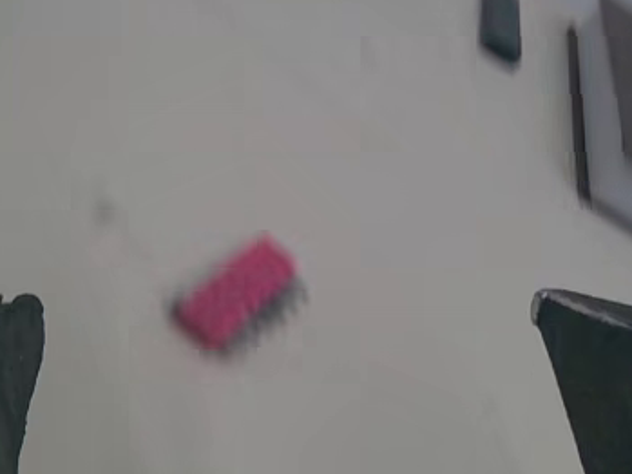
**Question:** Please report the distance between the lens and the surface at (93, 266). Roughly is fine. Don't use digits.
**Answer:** nineteen centimetres

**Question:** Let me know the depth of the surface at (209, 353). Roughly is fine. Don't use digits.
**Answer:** nineteen centimetres

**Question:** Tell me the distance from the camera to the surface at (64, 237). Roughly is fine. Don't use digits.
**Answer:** nineteen centimetres

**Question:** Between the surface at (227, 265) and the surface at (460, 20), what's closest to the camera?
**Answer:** the surface at (227, 265)

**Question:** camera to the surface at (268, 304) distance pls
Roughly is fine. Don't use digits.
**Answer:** twenty-one centimetres

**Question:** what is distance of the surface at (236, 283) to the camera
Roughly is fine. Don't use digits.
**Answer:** twenty-one centimetres

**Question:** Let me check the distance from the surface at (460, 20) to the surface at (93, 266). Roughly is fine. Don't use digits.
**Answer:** thirty-four centimetres

